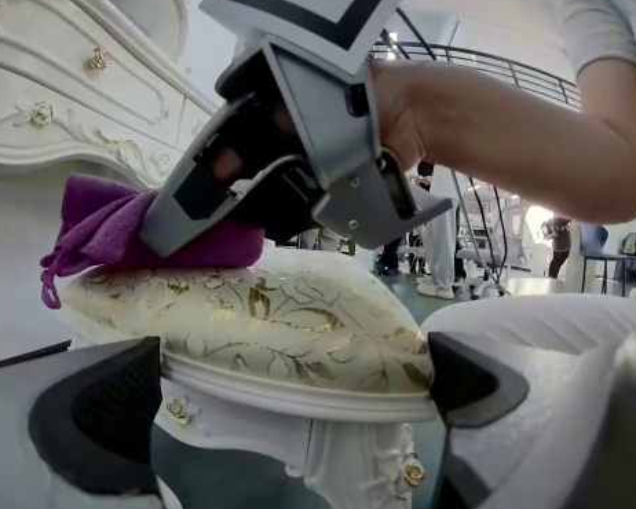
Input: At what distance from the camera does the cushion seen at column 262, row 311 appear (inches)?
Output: 3.8
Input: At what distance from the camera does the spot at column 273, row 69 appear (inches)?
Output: 2.6
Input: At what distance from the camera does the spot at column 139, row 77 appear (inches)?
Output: 7.8
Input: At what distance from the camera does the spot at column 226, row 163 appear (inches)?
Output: 3.8
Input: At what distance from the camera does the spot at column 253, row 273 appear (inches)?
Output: 5.4
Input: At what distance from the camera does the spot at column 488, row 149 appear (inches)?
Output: 4.2
